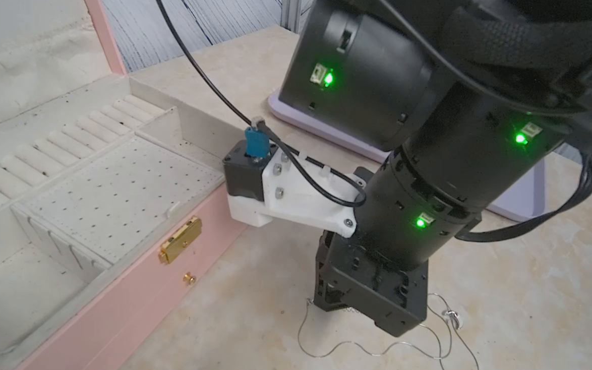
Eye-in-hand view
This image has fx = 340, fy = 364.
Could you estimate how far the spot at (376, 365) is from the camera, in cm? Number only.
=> 25.5
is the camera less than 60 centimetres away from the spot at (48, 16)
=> Yes
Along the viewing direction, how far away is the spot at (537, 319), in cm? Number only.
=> 31.1
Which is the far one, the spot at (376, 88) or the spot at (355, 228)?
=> spot at (355, 228)
